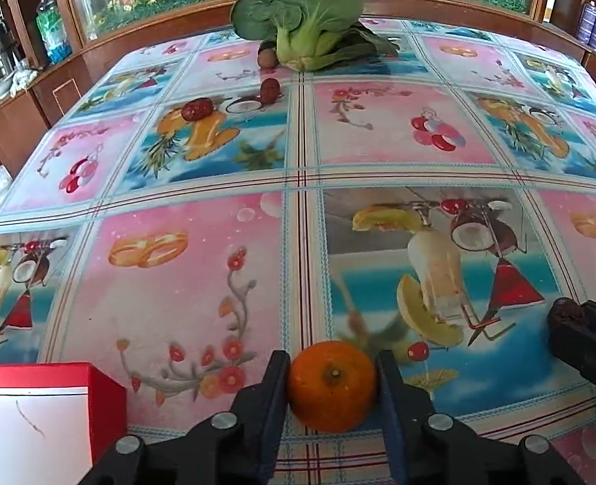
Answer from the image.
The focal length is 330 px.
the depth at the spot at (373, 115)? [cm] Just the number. 22.9
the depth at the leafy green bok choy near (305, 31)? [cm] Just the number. 25.8
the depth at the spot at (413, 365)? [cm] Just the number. 11.7
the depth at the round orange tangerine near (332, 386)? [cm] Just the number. 9.3
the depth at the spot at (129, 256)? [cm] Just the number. 16.7
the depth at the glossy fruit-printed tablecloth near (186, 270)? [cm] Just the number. 15.7
